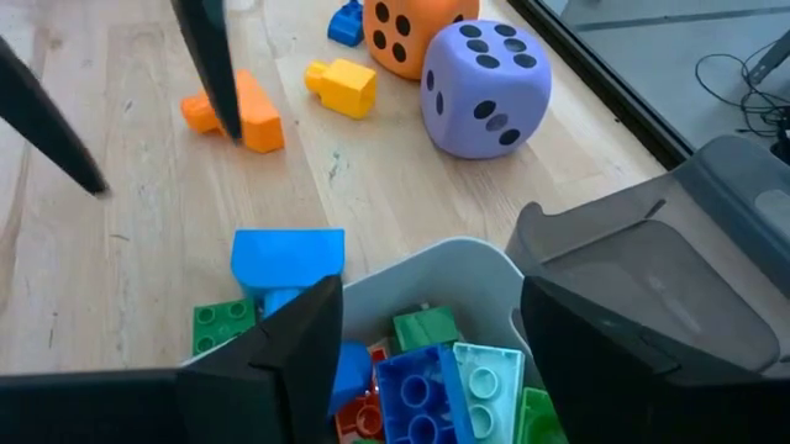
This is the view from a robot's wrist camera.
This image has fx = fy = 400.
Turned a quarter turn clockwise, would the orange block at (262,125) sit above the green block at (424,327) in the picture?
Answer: yes
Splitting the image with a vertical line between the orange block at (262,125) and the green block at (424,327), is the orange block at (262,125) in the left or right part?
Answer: left
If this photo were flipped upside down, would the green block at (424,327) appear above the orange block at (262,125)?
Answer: yes
